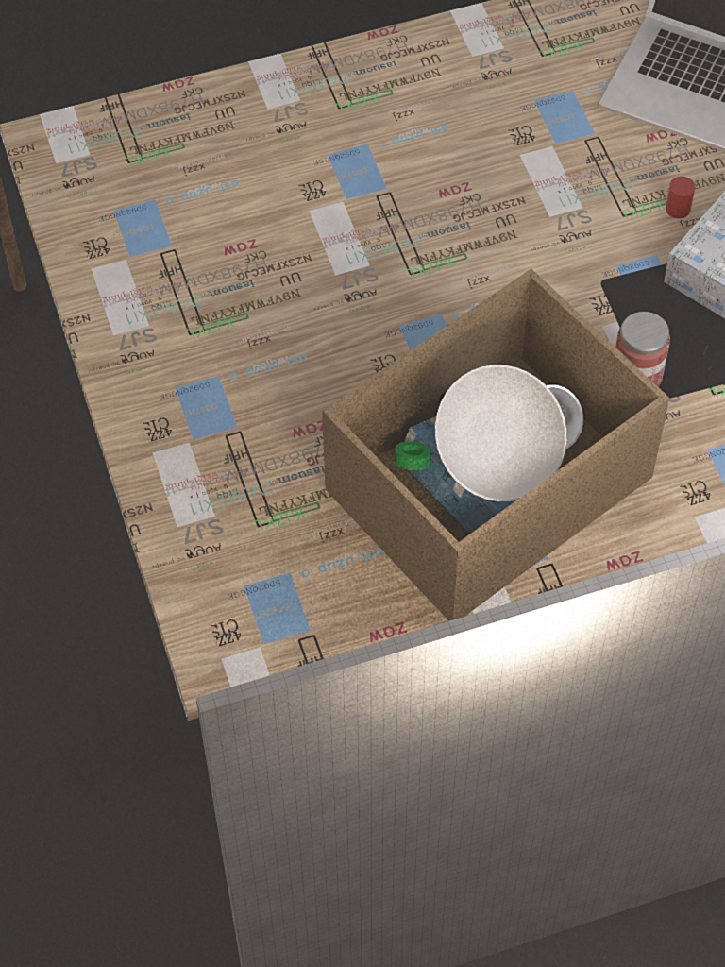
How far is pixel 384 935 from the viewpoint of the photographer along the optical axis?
11.159 ft

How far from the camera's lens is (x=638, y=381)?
303.6 cm

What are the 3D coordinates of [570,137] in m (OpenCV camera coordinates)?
(0.353, -0.586, 3.550)

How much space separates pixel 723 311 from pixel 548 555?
0.528 m

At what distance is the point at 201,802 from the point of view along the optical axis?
3828mm

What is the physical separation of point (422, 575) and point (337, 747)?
420mm

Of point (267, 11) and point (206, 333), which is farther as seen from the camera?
point (267, 11)

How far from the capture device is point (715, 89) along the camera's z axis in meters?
3.587

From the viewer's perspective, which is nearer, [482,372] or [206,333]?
[482,372]

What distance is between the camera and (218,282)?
3.395m

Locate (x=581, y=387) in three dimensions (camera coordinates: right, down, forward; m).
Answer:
(0.335, -0.146, 3.197)

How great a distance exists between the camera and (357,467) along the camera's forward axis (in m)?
3.021

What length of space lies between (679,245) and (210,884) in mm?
1404

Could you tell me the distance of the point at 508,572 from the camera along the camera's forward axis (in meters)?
3.072

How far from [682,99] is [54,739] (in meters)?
1.622

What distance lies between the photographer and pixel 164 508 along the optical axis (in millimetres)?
3176

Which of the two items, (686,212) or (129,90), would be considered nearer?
(686,212)
